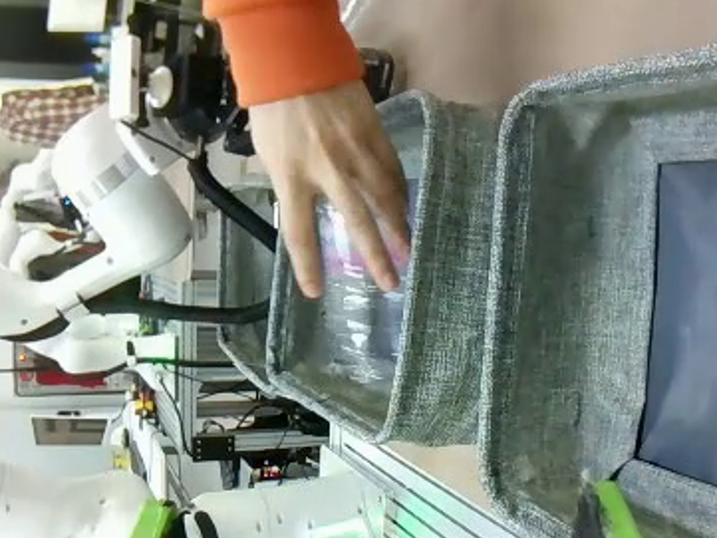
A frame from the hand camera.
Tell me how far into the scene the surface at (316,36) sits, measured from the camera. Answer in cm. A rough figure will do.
44 cm
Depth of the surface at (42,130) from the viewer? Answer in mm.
4012 mm
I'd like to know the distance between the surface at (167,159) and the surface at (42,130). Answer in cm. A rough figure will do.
379 cm
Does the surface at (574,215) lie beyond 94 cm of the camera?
No
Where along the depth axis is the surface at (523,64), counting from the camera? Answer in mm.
490 mm
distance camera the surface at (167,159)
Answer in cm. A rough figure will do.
71 cm
